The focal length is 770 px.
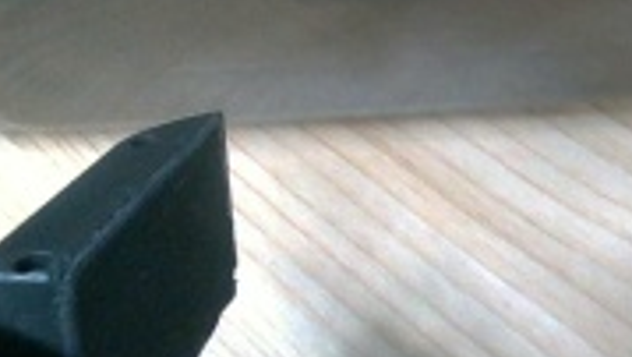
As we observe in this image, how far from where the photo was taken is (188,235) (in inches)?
3.30

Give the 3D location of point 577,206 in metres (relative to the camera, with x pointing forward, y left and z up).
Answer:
(0.123, -0.044, -0.005)

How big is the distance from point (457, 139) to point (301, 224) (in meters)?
0.03

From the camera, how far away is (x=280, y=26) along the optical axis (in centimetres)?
10.2

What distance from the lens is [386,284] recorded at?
0.418 ft

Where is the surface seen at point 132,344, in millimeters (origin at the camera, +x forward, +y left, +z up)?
(75, 16, -15)

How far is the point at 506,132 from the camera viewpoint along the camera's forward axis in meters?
0.13

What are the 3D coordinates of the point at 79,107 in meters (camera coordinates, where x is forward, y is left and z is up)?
(0.143, 0.040, 0.013)

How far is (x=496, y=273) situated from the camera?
0.12 m

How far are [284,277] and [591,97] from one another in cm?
6.1

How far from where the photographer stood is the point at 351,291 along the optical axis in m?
0.13

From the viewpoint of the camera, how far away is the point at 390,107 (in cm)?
13.9

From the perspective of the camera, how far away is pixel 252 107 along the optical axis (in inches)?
5.56

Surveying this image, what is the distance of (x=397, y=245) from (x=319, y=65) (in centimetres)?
3.6

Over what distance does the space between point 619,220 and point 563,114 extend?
0.89 inches

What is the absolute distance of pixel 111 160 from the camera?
0.09 meters
